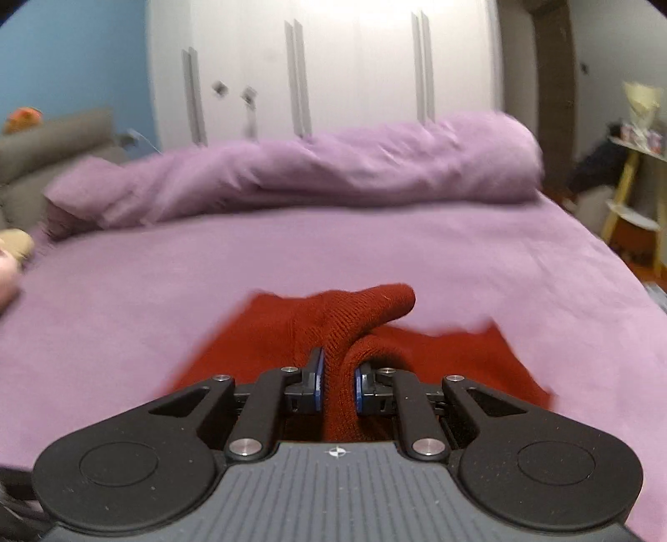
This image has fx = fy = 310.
distance camera to the spot at (189, 64) (centimetres)	164.3
the spot at (314, 91) to the spot at (194, 299) straight line (centimetres)	179.1
wardrobe (x, y)	(325, 71)
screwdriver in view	False.
